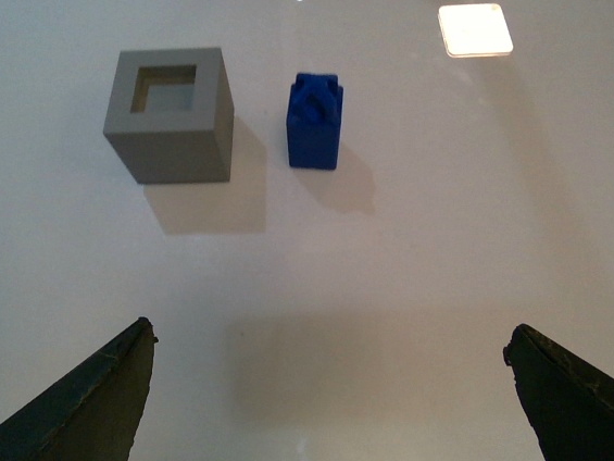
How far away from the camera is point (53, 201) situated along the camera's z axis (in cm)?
39.4

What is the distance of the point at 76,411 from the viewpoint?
6.8 cm

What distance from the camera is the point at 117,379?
0.08m

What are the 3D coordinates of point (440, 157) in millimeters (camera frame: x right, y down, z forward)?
(129, -71, 421)

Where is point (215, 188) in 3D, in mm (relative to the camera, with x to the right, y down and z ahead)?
(-85, -39, 402)

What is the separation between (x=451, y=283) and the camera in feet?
1.18

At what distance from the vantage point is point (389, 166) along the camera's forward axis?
41.5cm

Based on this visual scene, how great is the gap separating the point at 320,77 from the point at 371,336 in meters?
0.21

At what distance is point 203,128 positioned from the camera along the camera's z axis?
336mm

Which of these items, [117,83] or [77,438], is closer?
[77,438]

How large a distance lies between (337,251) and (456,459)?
0.18m

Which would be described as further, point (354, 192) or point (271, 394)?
point (354, 192)

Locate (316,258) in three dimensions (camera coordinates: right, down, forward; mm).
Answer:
(8, 24, 371)

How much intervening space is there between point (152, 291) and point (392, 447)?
22.2 centimetres

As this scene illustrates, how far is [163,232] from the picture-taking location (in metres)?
0.38

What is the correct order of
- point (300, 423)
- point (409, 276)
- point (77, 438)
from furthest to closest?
point (409, 276), point (300, 423), point (77, 438)

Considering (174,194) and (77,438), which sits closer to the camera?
(77,438)

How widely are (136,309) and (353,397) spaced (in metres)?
0.19

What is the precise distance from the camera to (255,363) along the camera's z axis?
328 mm

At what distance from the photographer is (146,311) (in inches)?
13.67

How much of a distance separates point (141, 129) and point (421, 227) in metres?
0.25

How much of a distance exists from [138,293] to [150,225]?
6.4 cm

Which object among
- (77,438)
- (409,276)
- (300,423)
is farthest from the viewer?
(409,276)
